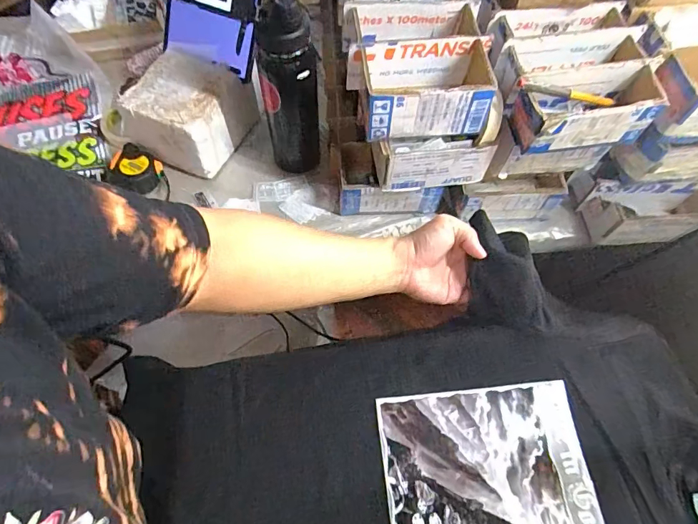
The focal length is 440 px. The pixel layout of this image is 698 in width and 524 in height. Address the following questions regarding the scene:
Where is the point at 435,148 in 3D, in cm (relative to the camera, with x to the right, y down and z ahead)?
(11.3, -14.8, 57.5)

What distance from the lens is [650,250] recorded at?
0.704 metres

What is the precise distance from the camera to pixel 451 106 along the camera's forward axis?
53.4 cm

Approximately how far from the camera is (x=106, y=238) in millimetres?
265

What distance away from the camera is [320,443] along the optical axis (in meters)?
0.437

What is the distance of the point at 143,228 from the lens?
0.291m

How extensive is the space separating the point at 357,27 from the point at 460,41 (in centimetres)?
14.1

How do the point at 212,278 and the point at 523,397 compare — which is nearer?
the point at 212,278

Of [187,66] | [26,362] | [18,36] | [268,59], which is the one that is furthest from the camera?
[18,36]

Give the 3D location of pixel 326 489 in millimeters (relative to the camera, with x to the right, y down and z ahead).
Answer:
(-22, 217, 420)

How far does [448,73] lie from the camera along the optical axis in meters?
0.602

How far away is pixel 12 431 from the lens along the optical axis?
7.88 inches

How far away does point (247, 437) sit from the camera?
1.448 ft

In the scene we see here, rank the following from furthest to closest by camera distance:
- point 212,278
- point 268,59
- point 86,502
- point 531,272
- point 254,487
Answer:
point 268,59 → point 531,272 → point 254,487 → point 212,278 → point 86,502

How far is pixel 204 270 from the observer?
35.0 centimetres

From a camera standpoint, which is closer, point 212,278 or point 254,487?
point 212,278

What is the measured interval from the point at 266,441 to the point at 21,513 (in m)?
0.260

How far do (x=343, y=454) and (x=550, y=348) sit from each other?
0.245m

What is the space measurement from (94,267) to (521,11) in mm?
594

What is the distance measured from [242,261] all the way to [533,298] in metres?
0.321

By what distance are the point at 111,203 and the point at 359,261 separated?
244 millimetres

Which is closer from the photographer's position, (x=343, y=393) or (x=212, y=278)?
(x=212, y=278)

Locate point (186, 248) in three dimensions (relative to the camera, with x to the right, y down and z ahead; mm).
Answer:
(-120, -10, 325)
